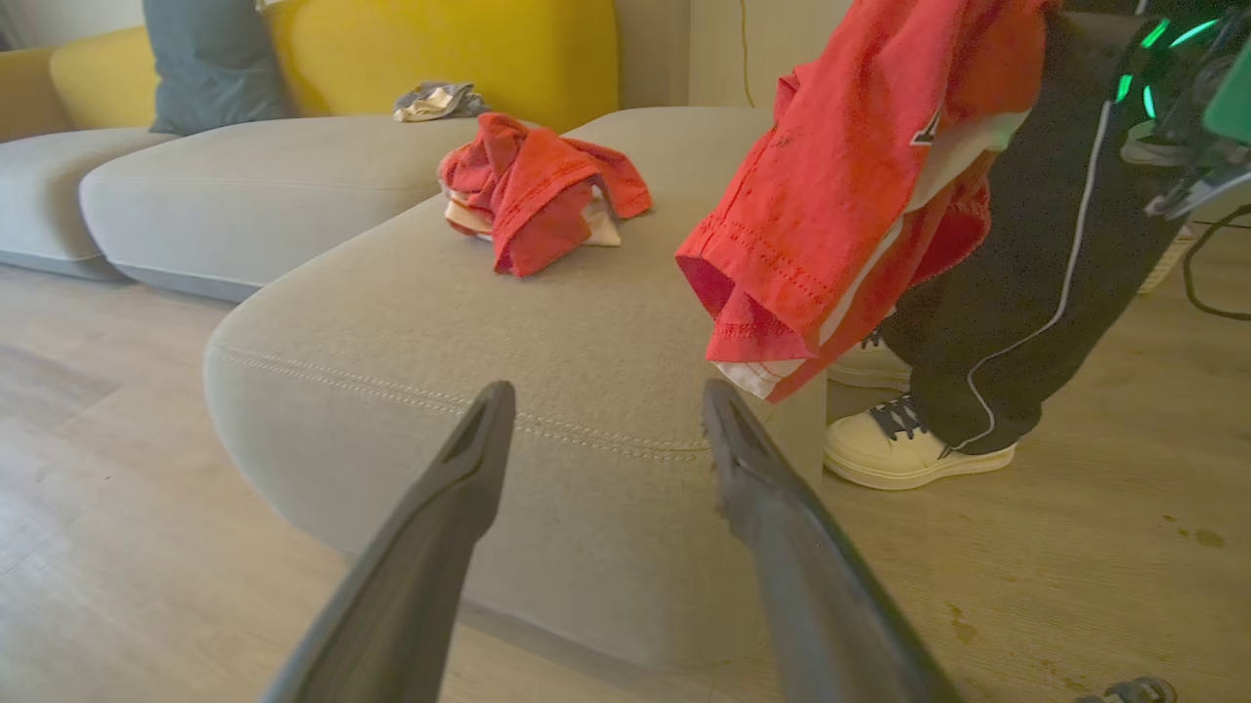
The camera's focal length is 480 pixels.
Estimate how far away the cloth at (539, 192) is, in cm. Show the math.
Real span ≈ 12.0 cm
Edge pixels: (479, 129), (586, 241)
Span in pixels = √((586 − 479)² + (241 − 129)²) = 155 px
Depth = focal length × real span ÷ span in pixels = 480 × 12.0 ÷ 155 = 37.2 cm
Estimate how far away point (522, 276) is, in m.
0.402
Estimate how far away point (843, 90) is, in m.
0.164
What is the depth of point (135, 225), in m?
1.004
